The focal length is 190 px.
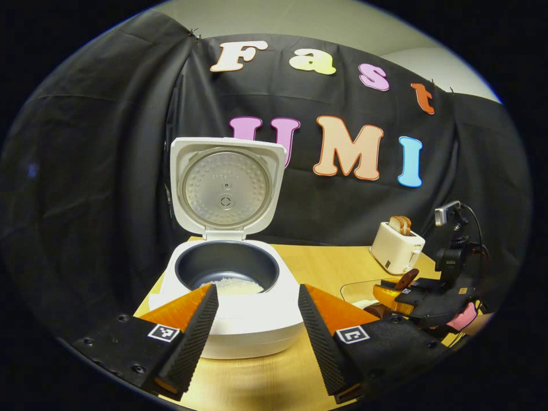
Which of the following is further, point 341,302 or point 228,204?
point 228,204

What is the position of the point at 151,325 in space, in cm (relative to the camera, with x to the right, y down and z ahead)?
(-6.1, 7.0, 5.7)

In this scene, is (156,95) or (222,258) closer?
(222,258)

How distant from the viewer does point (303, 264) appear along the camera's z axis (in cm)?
58.6

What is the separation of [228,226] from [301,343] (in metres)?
0.33

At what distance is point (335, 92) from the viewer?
24.52 inches

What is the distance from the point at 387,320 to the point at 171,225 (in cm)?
83.9

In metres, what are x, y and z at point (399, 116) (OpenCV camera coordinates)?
(0.622, -0.492, 0.632)

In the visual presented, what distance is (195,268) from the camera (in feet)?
1.10

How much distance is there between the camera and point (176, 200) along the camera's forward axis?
1.073ft

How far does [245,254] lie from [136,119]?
2.147 feet

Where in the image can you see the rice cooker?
[233, 297]

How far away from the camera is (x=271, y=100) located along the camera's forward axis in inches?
25.57

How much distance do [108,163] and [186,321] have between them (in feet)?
2.02

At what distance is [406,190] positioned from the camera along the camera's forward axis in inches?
28.42

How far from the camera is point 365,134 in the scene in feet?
2.20

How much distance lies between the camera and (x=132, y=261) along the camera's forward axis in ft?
1.77

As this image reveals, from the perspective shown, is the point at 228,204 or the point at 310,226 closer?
the point at 228,204
